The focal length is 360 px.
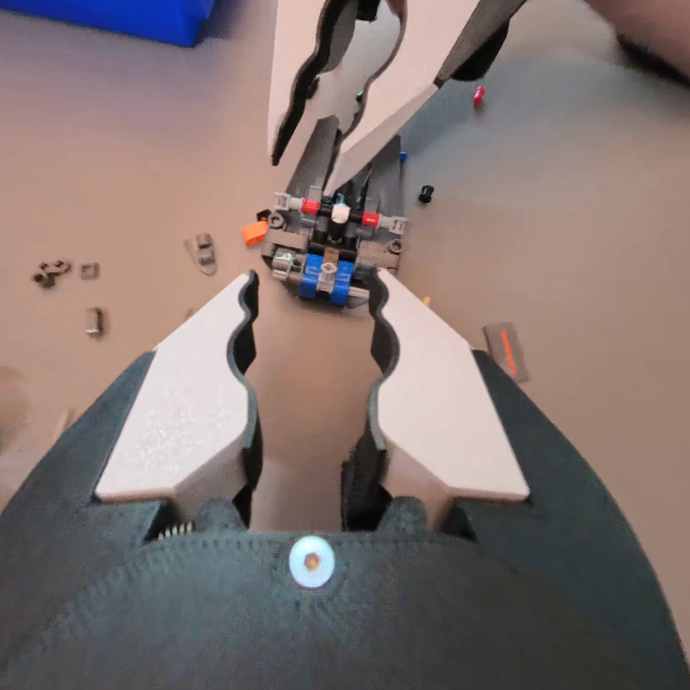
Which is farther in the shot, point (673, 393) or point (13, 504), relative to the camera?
point (673, 393)

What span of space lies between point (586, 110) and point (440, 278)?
0.169 meters

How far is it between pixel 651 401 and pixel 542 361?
2.40 inches

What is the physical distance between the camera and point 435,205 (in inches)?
8.59

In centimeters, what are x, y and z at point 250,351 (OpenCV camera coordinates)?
(-2.9, 0.1, 10.8)

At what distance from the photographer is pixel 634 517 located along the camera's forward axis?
201 mm

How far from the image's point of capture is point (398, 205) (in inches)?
8.13

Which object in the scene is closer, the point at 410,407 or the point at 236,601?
the point at 236,601

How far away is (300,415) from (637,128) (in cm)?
29.3

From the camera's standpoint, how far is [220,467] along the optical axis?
68mm

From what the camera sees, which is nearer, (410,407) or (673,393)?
(410,407)

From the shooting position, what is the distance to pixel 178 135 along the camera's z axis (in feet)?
0.662

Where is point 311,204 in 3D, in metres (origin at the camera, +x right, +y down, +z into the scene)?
(-0.018, -0.073, 0.177)

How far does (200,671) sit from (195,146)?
23.6 cm

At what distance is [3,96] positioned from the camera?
18.9 centimetres

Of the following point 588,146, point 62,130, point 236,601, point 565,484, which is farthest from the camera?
point 588,146

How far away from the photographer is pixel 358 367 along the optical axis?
0.634 feet

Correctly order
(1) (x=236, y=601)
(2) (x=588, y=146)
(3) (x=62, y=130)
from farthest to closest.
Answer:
(2) (x=588, y=146) > (3) (x=62, y=130) > (1) (x=236, y=601)

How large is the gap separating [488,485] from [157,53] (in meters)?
0.297

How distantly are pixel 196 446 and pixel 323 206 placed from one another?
0.473ft

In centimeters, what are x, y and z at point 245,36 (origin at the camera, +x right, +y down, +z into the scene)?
(-6.8, -21.0, 22.2)

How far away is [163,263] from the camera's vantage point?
7.36 inches

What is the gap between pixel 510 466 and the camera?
0.070 meters
